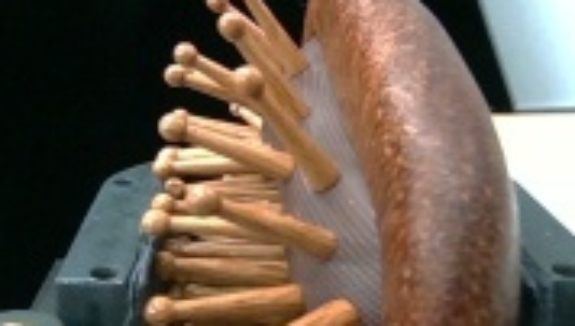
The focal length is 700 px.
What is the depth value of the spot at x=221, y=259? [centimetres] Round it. about 9 cm
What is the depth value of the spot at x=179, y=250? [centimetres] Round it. about 10 cm
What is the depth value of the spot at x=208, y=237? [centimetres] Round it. about 10 cm
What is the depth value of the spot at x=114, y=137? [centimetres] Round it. about 136 cm
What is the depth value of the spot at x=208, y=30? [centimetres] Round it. about 145 cm
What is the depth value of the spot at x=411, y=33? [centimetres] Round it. about 9 cm
